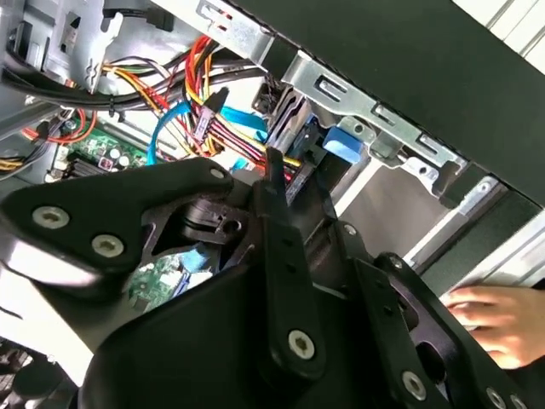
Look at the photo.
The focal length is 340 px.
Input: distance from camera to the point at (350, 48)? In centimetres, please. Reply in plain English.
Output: Somewhere near 11.4cm.
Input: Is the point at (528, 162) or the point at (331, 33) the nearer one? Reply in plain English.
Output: The point at (331, 33) is nearer.
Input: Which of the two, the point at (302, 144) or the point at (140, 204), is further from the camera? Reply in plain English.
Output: It's the point at (302, 144).
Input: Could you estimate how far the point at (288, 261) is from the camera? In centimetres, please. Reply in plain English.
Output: 8.5cm, roughly.
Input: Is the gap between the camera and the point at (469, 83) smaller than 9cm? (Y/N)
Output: N
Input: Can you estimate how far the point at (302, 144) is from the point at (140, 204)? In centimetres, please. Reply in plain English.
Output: Looks like 9.2cm.
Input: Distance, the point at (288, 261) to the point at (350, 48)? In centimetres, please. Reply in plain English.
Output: The distance is about 7.7cm.
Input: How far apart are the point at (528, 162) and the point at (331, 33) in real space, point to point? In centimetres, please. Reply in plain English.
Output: About 9.4cm apart.
